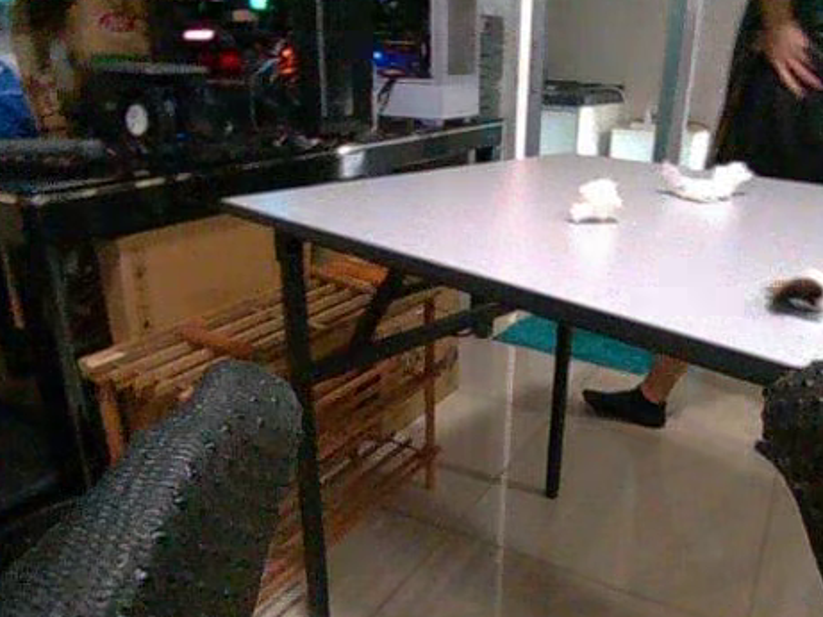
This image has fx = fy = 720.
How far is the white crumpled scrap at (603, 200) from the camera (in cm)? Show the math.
Actual size ≈ 5.2 cm
Edges: (575, 200), (622, 200)
Size in the image = 622 − 575 = 47 px
Distance = focal length × actual size ÷ size in the image = 720 × 5.2 ÷ 47 = 79.7 cm
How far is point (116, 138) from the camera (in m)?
1.21
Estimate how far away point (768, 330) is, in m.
0.51
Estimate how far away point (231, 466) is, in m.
0.08
